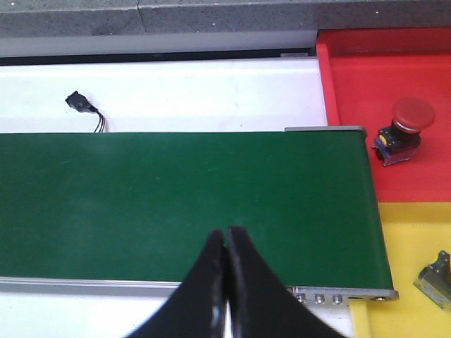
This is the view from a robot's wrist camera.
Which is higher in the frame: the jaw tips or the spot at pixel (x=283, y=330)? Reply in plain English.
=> In the frame, the jaw tips appear higher than the spot at pixel (x=283, y=330).
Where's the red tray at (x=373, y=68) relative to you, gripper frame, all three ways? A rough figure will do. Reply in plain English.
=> Move 20cm right, 3cm up and 37cm forward.
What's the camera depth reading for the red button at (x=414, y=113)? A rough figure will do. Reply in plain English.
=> 33cm from the camera.
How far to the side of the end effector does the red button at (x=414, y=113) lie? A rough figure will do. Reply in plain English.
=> About 18cm right, I think.
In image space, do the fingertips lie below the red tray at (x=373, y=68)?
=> Yes.
